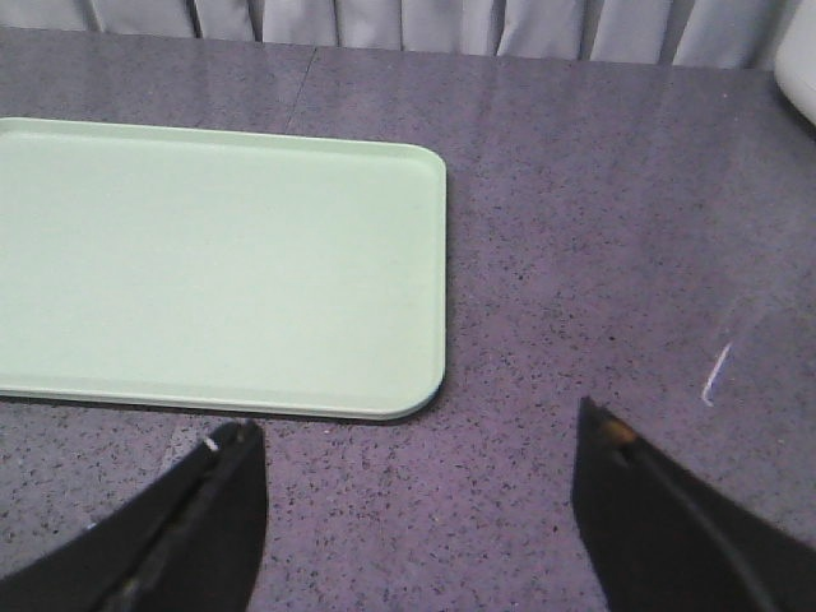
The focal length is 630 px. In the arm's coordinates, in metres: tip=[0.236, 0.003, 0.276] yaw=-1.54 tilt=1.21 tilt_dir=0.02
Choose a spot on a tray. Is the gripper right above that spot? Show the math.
Tray: pixel (191, 268)
Going straight down, the gripper lands: below the image
Error right in the image: about -0.135 m
Error up in the image: about 0.242 m
Image right, in the arm's axes = (cos(yaw), sin(yaw)) = (cos(-1.54), sin(-1.54)) = (0.031, -1.000)
Image up, in the arm's axes = (-sin(yaw), cos(yaw)) = (1.000, 0.031)
Move = error right * image right + error up * image up = -0.135 * (0.031, -1.000) + 0.242 * (1.000, 0.031) = (0.238, 0.143) m
Target = tip + move = (0.236, 0.003) + (0.238, 0.143) = (0.474, 0.146) m
Length of the move = sqrt(0.238^2 + 0.143^2) = 0.278 m
Lined up (within 0.02 m)? 0.278 >= 0.02, so no
